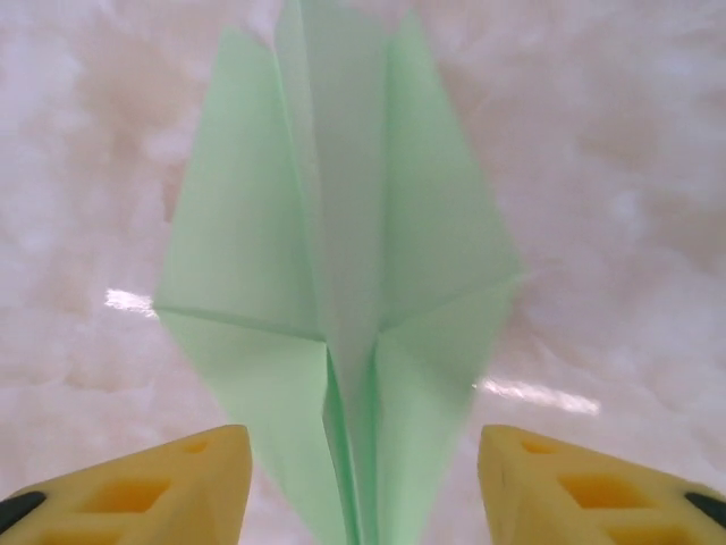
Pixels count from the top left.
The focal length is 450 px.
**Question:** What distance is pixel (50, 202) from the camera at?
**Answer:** 14.7 centimeters

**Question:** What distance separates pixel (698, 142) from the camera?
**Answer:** 15.3 centimeters

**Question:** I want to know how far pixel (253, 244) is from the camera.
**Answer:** 14.6 centimeters

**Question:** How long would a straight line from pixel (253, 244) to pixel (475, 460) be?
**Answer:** 10.2 centimeters

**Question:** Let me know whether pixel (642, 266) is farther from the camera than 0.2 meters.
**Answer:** no

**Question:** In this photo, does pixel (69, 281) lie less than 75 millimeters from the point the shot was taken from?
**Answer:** no

